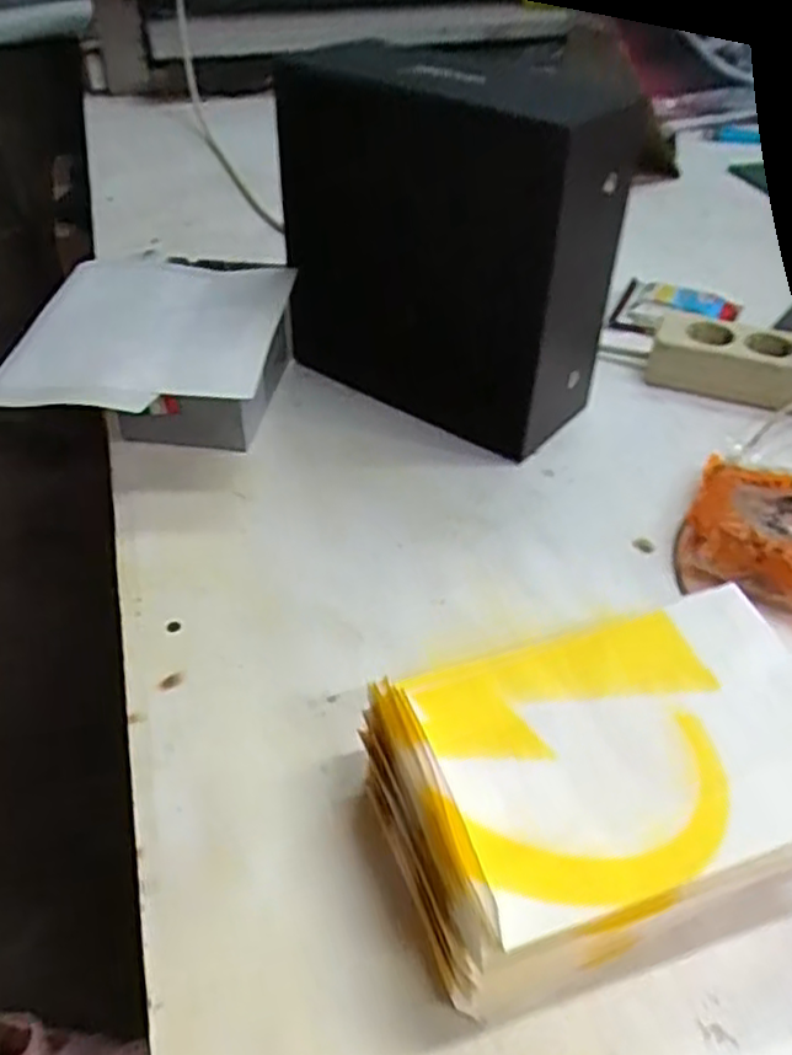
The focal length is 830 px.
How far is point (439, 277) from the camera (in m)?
0.51
